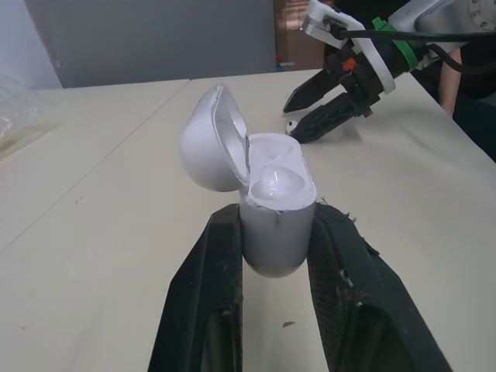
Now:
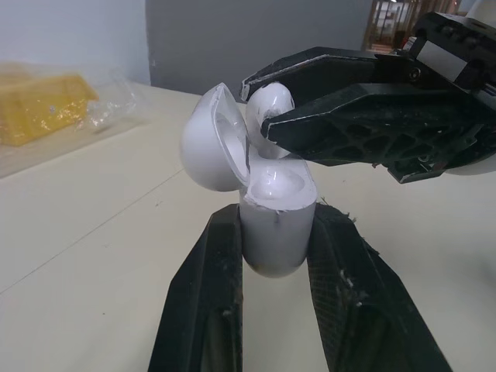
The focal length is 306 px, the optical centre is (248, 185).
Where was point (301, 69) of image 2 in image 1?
moved
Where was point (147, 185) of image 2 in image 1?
[64, 189]
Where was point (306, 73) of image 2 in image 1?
moved
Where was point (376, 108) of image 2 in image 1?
moved
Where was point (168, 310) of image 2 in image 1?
on the gripper
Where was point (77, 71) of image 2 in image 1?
out of view
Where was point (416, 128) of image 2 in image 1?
moved
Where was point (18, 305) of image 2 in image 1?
out of view
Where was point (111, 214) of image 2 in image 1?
[23, 231]
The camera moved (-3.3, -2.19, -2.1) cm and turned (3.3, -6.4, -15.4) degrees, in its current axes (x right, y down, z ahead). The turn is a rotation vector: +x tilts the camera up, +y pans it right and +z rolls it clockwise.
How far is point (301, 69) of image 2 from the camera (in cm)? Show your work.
In image 1: it moved, so can't triangulate
Depth ≈ 10.3 cm
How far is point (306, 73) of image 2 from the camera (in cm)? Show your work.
In image 1: it moved, so can't triangulate
Depth ≈ 10.4 cm
